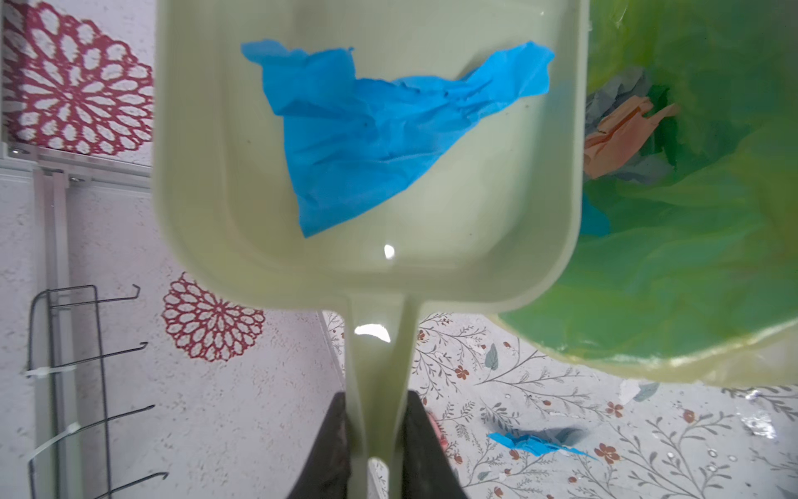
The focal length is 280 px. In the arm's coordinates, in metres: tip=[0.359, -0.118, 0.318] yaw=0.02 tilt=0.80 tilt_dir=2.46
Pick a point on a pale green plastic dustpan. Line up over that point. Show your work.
Pale green plastic dustpan: pixel (475, 234)
Spot straight below the gripper: (531, 295)
Gap right in the picture ≈ 0.022 m, ignoring height (the point only appears left of the landing spot because of the viewpoint)
Gap up in the picture ≈ 0.057 m
Picture right, in the arm's axes = (cos(yaw), sin(yaw)) = (cos(0.02), sin(0.02)) = (1.000, 0.020)
Picture up, in the arm's axes = (-sin(yaw), cos(yaw)) = (-0.020, 1.000)
Move = gap right × picture right + gap up × picture up = 0.022 × (1.000, 0.020) + 0.057 × (-0.020, 1.000) = (0.021, 0.057) m
New position = tip + move = (0.359, -0.118) + (0.021, 0.057) = (0.380, -0.061) m
Length of the move = √(0.021² + 0.057²) = 0.061 m
Lined up before the move (within 0.02 m)? 0.061 ≥ 0.02, so no
